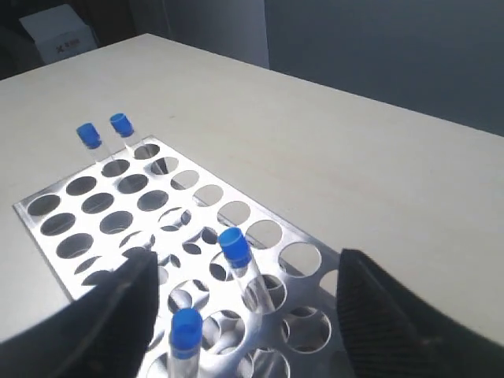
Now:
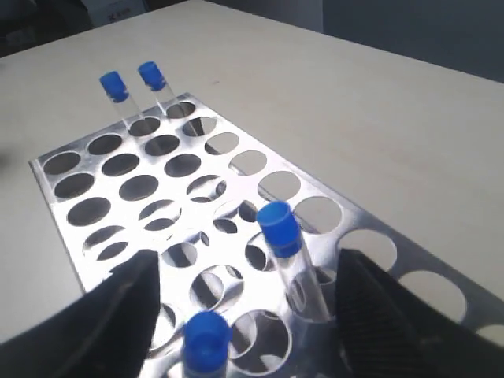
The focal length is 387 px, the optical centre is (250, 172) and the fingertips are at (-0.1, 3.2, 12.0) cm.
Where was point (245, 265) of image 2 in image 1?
[210, 278]
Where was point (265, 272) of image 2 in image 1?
[226, 282]
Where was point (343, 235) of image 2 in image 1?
[284, 249]
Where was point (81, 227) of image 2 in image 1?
[70, 260]
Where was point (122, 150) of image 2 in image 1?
[98, 190]
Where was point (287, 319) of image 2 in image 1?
[244, 316]
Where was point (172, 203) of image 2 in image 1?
[146, 233]
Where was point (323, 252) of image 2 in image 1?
[268, 263]
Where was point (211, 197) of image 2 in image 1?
[176, 225]
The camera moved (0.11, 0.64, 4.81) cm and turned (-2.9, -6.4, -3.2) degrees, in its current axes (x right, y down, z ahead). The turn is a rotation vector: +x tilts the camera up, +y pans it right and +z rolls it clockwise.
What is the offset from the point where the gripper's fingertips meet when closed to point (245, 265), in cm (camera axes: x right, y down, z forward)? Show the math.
Match in image 1: (210, 278)
Lens distortion: small
Corrected for the turn = (210, 278) rotated by (2.9, 6.4, 3.2) degrees = (248, 255)
Shift in y = 255 − 265 = -10 px
Pixels from centre = 255 − 172 = 83 px
Depth = (focal length × move down − pixels from centre × move ahead) ÷ shift = (387 × 0.64 − 83 × 4.81) ÷ (-10) = (247.68 − 399.23) ÷ (-10) = -151.55 ÷ (-10) = 15.2 cm
Right of the camera = (x − centre x) × depth ÷ focal length = (245 − 250) × 15.2 ÷ 387 = -0.2 cm
Down from the camera = (y − centre y) × depth ÷ focal length = (265 − 172) × 15.2 ÷ 387 = 3.7 cm
Offset = (right, down, depth) − fingertips = (-0.2, 3.7, 15.2) − (-0.1, 3.2, 12.0) = (-0.1, 0.5, 3.2) cm
Is that point where the fingertips would close? no
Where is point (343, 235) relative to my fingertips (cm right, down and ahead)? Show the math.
Match in image 1: (284, 249)
Lens distortion: small
Corrected for the turn = (284, 249) rotated by (2.9, 6.4, 3.2) degrees = (324, 233)
Shift in x = 324 − 343 = -19 px
Pixels from centre = 324 − 250 = 74 px
Depth = (focal length × move right − pixels from centre × move ahead) ÷ shift = (387 × 0.11 − 74 × 4.81) ÷ (-19) = (42.57 − 355.94) ÷ (-19) = -313.37 ÷ (-19) = 16.5 cm
Right of the camera = (x − centre x) × depth ÷ focal length = (343 − 250) × 16.5 ÷ 387 = 4.0 cm
Down from the camera = (y − centre y) × depth ÷ focal length = (235 − 172) × 16.5 ÷ 387 = 2.7 cm
Offset = (right, down, depth) − fingertips = (4.0, 2.7, 16.5) − (-0.1, 3.2, 12.0) = (4.1, -0.5, 4.5) cm
Is that point where the fingertips would close? no
